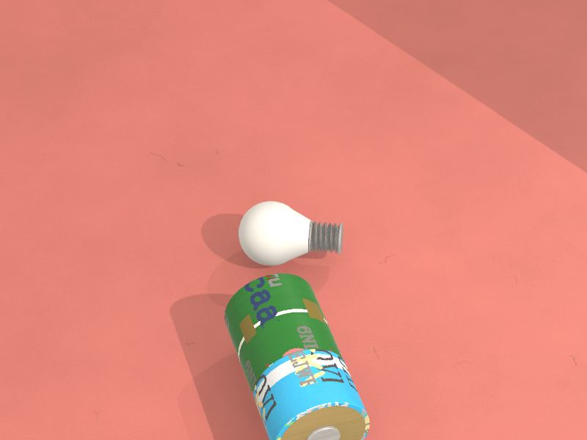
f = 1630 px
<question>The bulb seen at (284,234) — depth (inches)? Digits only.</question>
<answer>23.5</answer>
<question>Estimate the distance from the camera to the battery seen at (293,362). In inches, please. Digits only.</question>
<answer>21.1</answer>
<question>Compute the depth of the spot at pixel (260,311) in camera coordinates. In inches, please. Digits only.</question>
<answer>21.8</answer>
